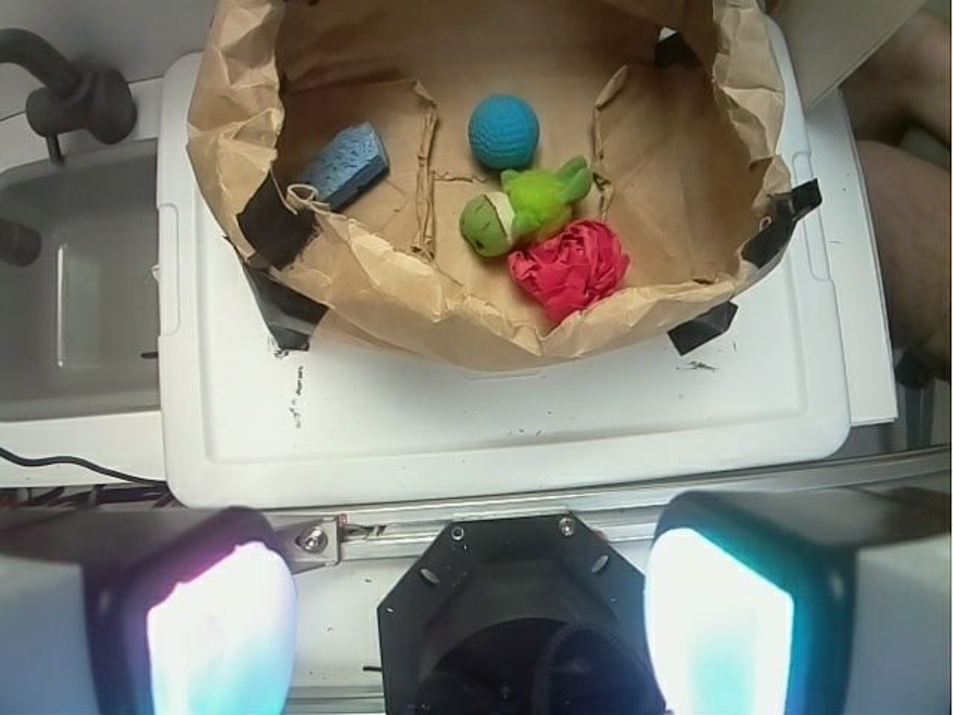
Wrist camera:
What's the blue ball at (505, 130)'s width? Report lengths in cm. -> 3.9
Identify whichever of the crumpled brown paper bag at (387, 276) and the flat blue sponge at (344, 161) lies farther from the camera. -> flat blue sponge
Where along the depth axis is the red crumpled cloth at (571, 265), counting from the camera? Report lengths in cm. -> 25.7
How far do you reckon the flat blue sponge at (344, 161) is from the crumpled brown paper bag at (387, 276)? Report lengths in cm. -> 14.4
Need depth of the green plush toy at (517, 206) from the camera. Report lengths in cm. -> 26.4
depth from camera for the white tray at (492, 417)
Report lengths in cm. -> 28.5
